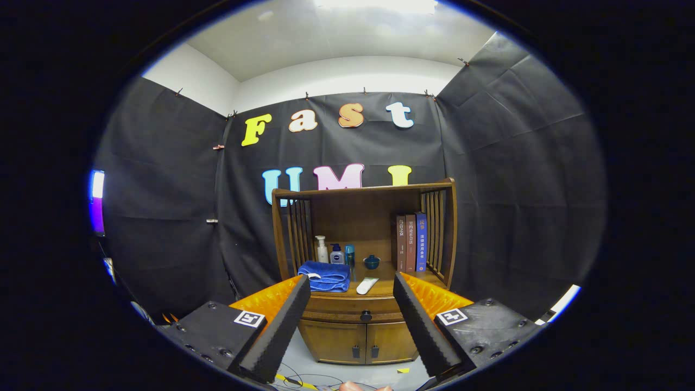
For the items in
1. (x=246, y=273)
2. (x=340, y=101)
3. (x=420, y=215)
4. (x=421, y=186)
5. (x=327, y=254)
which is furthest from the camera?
(x=340, y=101)

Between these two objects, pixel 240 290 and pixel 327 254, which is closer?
pixel 327 254

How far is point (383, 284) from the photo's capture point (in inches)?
22.33

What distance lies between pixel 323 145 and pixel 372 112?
544 mm

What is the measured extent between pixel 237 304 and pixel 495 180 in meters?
1.170

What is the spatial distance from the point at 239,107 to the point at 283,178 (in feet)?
4.242

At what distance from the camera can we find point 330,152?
1.287 meters

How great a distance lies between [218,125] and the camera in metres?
1.193

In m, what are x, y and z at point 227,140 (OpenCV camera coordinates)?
(-1.144, -0.655, 1.260)

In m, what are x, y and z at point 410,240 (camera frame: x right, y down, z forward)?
(0.233, 0.170, 0.659)

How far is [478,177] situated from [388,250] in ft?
2.587

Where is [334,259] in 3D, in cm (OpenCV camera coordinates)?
(-7.7, 29.1, 75.0)

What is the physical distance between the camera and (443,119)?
1.236 metres

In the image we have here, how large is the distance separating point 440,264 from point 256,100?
2.255 meters

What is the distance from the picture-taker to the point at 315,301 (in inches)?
19.30

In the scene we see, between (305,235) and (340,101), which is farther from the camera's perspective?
(340,101)

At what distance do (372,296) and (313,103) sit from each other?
65.96 inches

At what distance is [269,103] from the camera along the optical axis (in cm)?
141.7

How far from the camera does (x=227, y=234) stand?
1156mm

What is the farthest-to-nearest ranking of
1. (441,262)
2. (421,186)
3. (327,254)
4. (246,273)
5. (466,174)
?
(246,273) → (466,174) → (327,254) → (441,262) → (421,186)

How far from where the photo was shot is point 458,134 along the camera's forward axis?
3.577ft

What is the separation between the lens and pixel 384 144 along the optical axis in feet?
4.180
